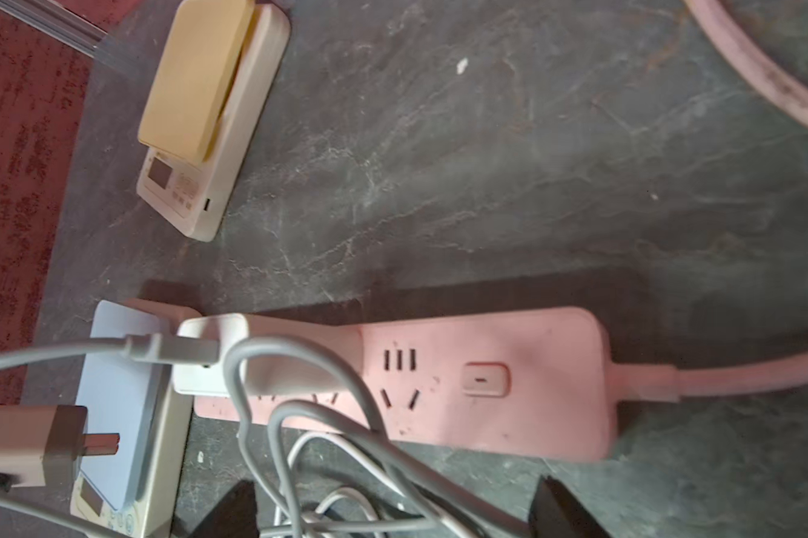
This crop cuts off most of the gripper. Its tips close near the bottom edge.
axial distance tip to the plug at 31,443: 7 cm
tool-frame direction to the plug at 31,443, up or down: Down
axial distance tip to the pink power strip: 5 cm
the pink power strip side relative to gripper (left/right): Right
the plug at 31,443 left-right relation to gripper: Left
